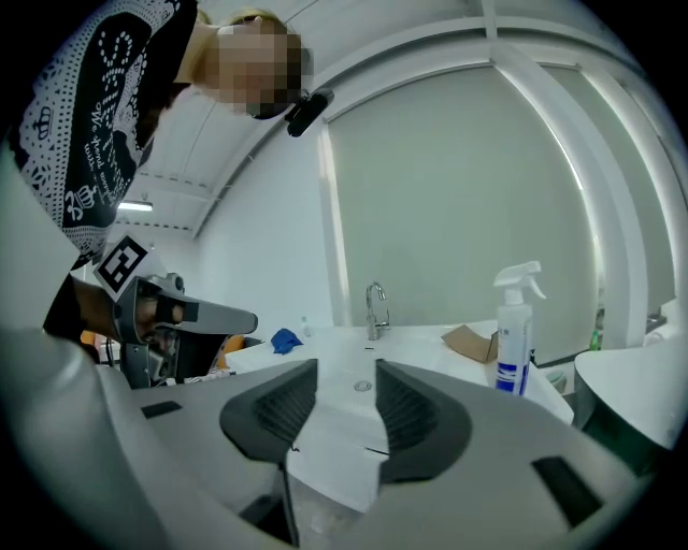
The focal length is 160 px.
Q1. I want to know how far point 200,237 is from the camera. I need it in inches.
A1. 108.5 inches

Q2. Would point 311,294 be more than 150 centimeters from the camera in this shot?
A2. No

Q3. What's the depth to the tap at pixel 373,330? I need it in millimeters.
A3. 690 millimeters

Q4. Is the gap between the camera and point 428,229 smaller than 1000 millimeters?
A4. Yes

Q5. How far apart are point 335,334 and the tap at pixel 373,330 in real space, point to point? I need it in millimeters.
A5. 231 millimeters

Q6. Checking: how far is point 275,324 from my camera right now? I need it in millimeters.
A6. 1192 millimeters

